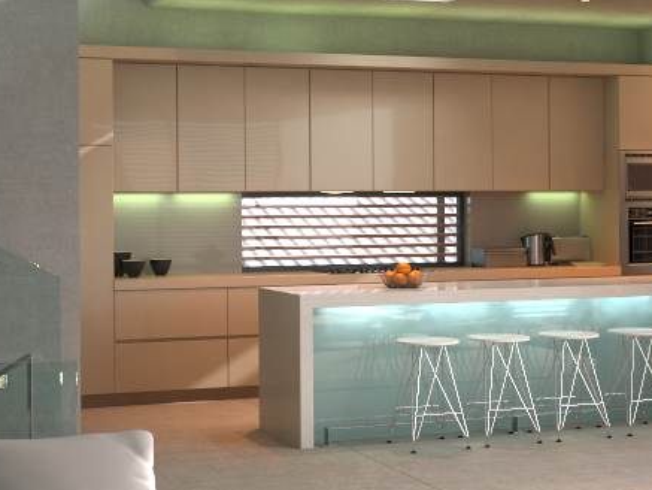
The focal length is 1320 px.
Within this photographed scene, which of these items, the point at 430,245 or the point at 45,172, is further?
the point at 430,245

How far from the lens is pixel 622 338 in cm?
835

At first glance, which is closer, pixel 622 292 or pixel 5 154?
pixel 5 154

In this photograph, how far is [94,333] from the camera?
9.35m

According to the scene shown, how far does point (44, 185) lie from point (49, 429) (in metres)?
3.57

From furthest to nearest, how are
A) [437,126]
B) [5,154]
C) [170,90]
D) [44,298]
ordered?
[437,126], [170,90], [5,154], [44,298]

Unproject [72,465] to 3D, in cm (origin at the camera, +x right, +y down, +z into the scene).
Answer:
(-61, 52, 316)

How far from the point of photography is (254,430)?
27.5 feet

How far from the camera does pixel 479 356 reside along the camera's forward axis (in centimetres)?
833

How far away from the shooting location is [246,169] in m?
9.96

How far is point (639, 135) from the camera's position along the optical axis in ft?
35.8

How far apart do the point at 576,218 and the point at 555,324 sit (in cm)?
308

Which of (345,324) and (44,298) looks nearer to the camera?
(44,298)

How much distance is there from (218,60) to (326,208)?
1743 mm

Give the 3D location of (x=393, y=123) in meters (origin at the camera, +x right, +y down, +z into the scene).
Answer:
(0.53, -0.96, 10.36)

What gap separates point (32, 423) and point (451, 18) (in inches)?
301

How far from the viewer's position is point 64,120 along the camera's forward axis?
7.21 metres

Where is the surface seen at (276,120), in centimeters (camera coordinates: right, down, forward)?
(-38, -95, 1003)

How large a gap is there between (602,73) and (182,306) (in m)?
3.97

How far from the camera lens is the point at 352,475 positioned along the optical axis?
698cm

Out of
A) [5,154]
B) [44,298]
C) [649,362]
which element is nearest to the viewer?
[44,298]

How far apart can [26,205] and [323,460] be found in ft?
7.08

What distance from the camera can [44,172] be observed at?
23.5 ft
